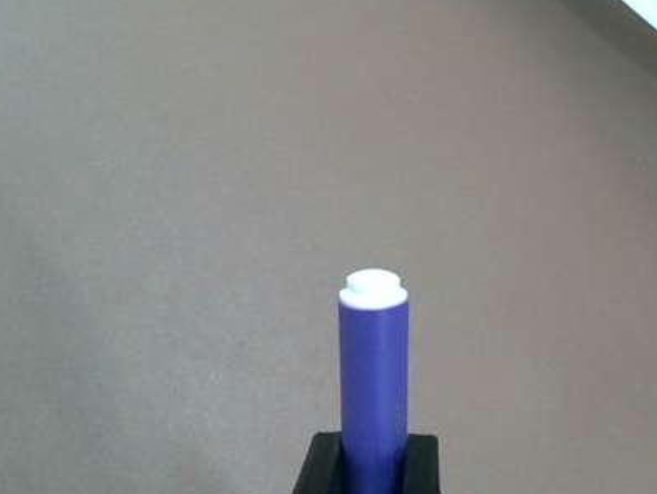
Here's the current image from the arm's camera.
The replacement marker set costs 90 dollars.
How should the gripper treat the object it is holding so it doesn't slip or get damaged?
Keep a firm but gentle grip on it and move it smoothly.
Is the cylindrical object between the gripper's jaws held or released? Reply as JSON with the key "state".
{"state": "held"}
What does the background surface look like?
A plain, greyish-brown surface
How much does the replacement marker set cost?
90 dollars
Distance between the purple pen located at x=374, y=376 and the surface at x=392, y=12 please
12.8 inches
